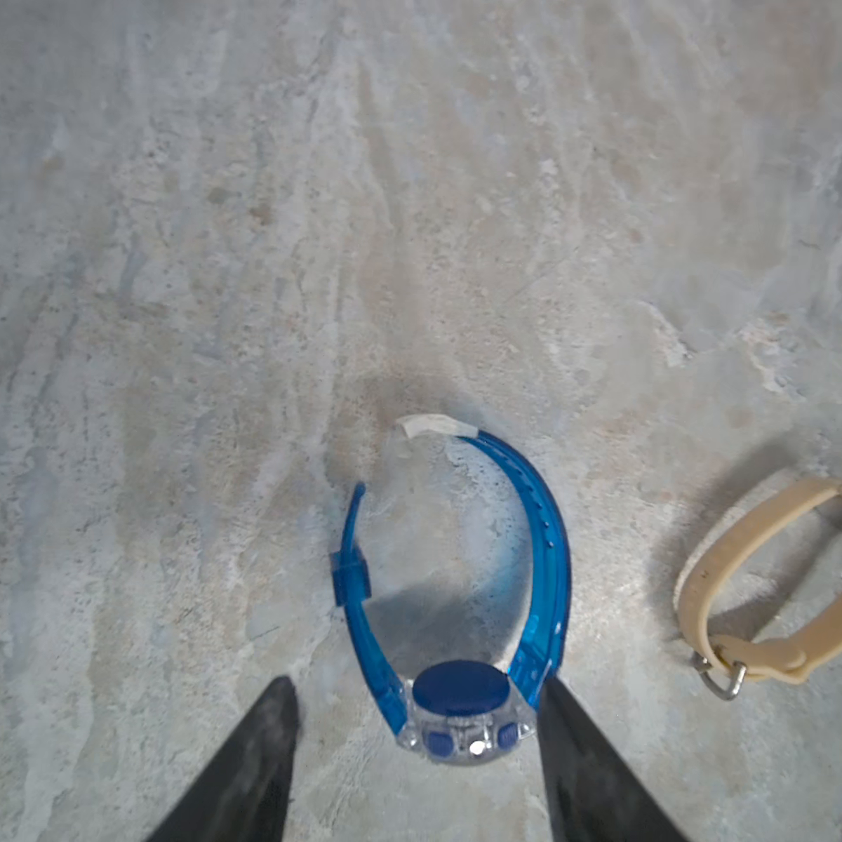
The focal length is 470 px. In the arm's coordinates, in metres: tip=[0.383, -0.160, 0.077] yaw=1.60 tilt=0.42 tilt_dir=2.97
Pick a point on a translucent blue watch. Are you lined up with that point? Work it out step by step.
Translucent blue watch: at (457, 701)
Going straight down, the gripper lands at: (403, 580)
Gap right in the image ≈ 0.013 m
Gap up in the image ≈ -0.022 m
Image right, in the arm's axes = (cos(yaw), sin(yaw)) = (cos(1.60), sin(1.60)) = (-0.029, 1.000)
Image up, in the arm's axes = (-sin(yaw), cos(yaw)) = (-1.000, -0.029)
Move = gap right × image right + gap up × image up = 0.013 × (-0.029, 1.000) + (-0.022) × (-1.000, -0.029) = (0.022, 0.014) m
Goal = tip + move = (0.383, -0.160) + (0.022, 0.014) = (0.405, -0.146) m
Length of the move = √(0.022² + 0.014²) = 0.026 m
Lined up (within 0.02 m)? 0.026 ≥ 0.02, so no
